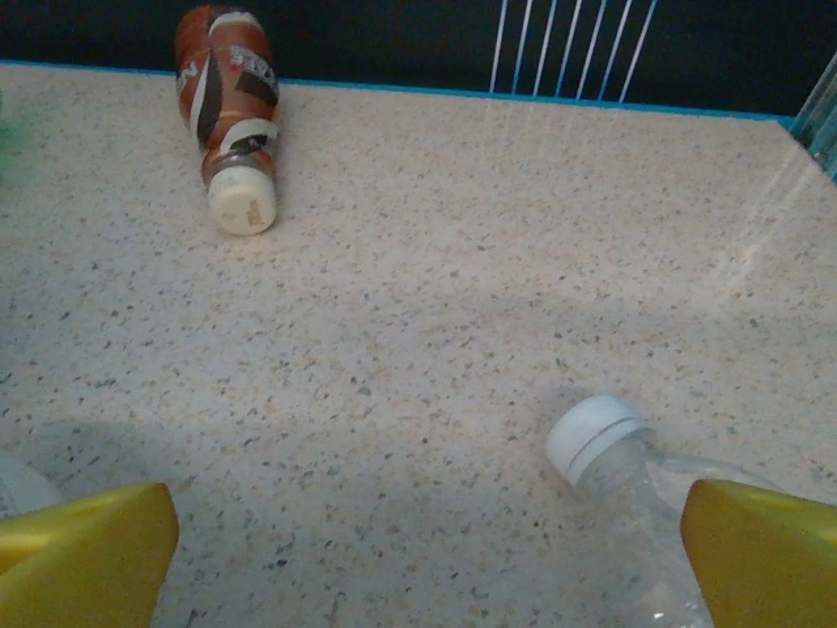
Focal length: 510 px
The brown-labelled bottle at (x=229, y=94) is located 10.2 in from the end effector's fingertips.
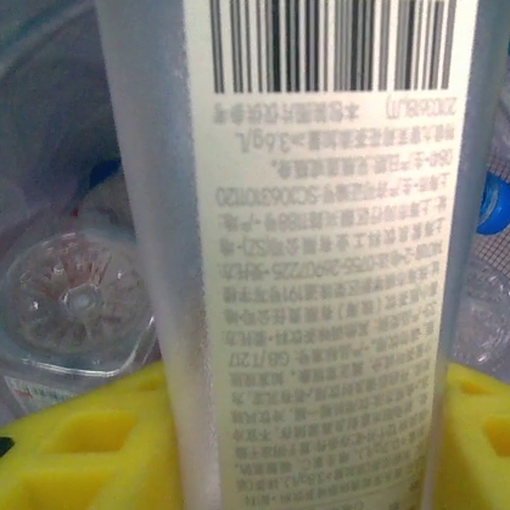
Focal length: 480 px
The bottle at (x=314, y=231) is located 2.0 in from the end effector's fingertips.
